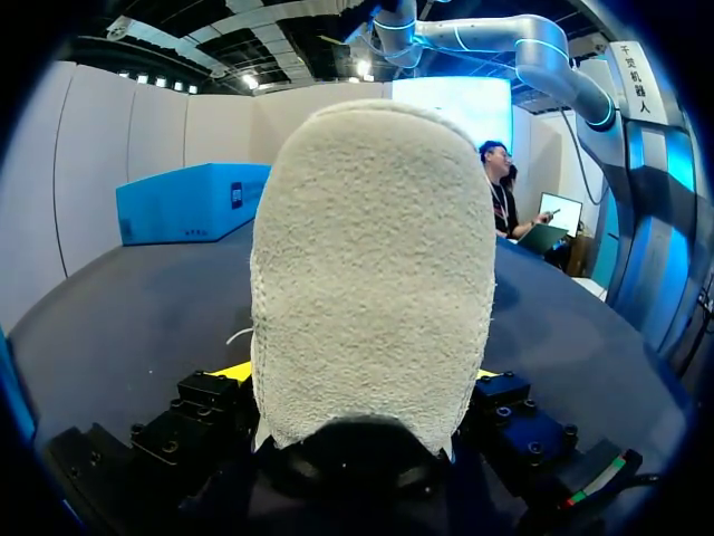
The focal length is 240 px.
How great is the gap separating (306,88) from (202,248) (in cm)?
248.3

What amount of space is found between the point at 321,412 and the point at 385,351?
23mm

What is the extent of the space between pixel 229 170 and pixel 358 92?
2181 millimetres

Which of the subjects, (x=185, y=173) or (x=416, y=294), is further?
(x=185, y=173)

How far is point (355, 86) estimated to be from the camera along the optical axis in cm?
181.5

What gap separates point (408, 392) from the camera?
5.3 centimetres

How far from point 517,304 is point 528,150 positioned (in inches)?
102.04

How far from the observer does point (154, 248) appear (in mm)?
333

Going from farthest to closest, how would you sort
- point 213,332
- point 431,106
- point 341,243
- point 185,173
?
point 431,106 > point 185,173 > point 213,332 > point 341,243

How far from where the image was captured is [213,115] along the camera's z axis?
174.9cm

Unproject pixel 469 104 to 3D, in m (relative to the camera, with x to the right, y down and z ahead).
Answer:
(0.892, -1.319, 1.329)

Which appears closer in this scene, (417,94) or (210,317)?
(210,317)

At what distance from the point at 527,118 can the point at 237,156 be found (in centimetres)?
317.4

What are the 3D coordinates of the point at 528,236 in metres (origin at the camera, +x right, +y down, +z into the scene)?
(0.792, -0.171, 0.857)

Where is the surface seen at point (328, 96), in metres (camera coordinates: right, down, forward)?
(-0.267, -1.802, 1.903)

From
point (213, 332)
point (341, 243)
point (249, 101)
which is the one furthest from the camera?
point (249, 101)

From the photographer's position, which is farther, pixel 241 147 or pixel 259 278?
pixel 241 147

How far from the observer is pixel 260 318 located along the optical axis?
55 millimetres

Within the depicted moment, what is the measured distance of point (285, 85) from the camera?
3480mm

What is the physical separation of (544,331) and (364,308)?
0.731 ft

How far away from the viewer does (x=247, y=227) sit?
1.524ft

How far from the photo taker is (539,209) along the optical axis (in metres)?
1.965

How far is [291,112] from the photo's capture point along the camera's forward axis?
79.51 inches
